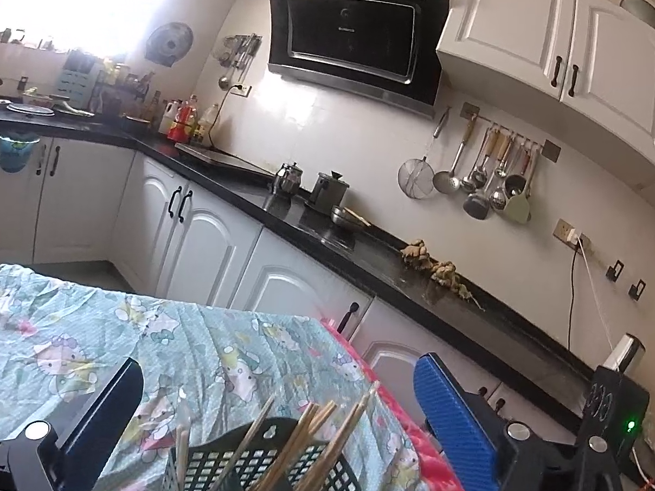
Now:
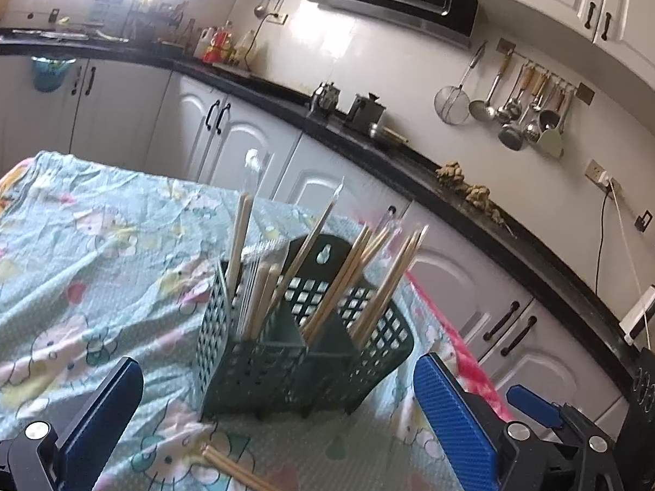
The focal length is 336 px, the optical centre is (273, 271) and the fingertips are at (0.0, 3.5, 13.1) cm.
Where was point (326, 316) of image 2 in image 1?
[275, 481]
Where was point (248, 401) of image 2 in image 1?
out of view
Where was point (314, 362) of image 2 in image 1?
out of view
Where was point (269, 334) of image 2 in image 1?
out of view
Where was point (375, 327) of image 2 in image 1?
[325, 480]
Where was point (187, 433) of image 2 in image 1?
out of view
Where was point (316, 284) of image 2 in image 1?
[265, 452]
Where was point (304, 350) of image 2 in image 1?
out of view
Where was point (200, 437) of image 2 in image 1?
out of view
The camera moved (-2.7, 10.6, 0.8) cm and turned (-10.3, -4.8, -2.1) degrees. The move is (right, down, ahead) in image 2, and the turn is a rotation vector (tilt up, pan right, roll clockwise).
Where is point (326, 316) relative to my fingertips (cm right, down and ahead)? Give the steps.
Match in image 1: (275, 481)
Lens distortion: too large to triangulate
Depth ≈ 29.4 cm
Right of the camera = (x − centre x) × depth ÷ focal length = (326 − 273) × 29.4 ÷ 336 = 4.6 cm
Down from the camera = (y − centre y) × depth ÷ focal length = (316 − 271) × 29.4 ÷ 336 = 3.9 cm
From the fingertips = (right, down, depth) − fingertips = (4.6, 3.9, 29.4) − (0.0, 3.5, 13.1) = (4.6, 0.4, 16.3) cm
Between the fingers? no
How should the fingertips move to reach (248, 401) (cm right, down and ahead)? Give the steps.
Match in image 1: out of view, so can't triangulate
Depth ≈ 27.5 cm
Right of the camera ≈ -2.1 cm
Down from the camera ≈ 11.3 cm
From the fingertips = (right, down, depth) − fingertips = (-2.1, 11.3, 27.5) − (0.0, 3.5, 13.1) = (-2.1, 7.8, 14.4) cm
Between the fingers? no
